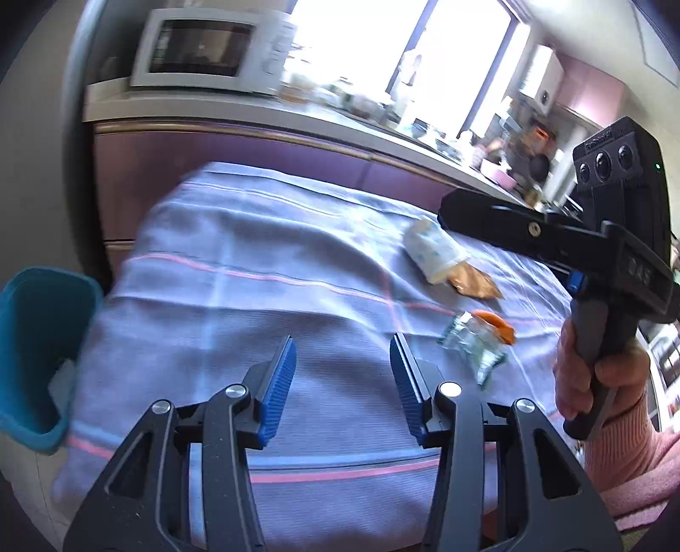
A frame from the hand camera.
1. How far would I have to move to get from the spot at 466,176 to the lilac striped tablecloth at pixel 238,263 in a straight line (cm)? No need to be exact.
92
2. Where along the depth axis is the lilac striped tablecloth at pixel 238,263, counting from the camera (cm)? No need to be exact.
20
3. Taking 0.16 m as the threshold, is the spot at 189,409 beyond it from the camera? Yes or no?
no
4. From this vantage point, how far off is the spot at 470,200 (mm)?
145
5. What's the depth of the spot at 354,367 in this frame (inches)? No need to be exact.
7
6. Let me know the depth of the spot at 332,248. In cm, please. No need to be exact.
26
